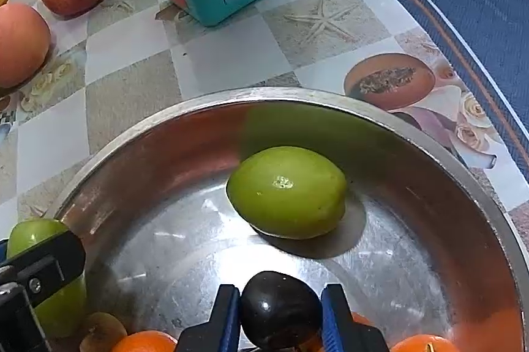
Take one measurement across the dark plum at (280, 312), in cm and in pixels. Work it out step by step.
True span: about 2.5 cm
Opposite edges: (280, 272), (280, 350)
Apparent span = 350 - 272 = 78 px
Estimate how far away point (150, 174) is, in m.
0.181
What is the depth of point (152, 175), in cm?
18.2
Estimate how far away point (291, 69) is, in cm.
21.0
